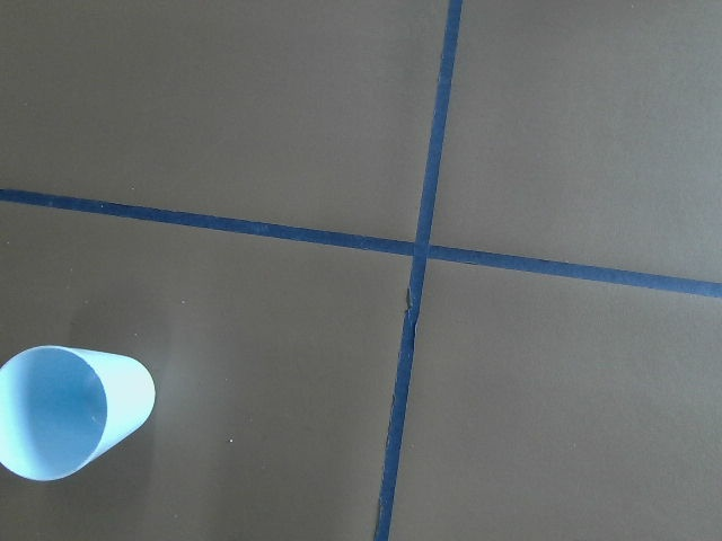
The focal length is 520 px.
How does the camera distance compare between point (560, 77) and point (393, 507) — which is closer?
point (393, 507)

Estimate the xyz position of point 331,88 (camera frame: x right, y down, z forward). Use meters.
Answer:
(-0.024, -0.139, 0.401)

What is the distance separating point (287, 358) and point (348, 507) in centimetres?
11.3

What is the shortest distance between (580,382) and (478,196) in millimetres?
151

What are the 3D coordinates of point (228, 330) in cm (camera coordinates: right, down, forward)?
(-9.9, 4.6, 38.6)

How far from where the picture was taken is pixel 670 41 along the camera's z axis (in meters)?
0.39

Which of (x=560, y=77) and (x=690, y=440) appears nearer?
(x=690, y=440)

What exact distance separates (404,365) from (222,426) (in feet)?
0.46

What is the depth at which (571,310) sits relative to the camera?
0.37 metres

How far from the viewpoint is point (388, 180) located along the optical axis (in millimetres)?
391

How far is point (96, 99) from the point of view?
41.1 centimetres

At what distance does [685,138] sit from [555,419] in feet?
0.74

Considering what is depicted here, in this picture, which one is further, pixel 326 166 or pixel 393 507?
pixel 326 166

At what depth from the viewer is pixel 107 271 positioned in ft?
1.30

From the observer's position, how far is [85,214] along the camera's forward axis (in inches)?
15.81

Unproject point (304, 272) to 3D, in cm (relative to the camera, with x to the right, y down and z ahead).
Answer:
(-4.3, 0.3, 38.7)

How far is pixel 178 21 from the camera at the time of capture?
0.41m

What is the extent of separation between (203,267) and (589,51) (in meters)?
0.33

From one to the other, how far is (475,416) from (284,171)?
0.747 ft

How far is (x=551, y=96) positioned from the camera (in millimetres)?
391

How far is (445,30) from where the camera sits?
0.40 metres
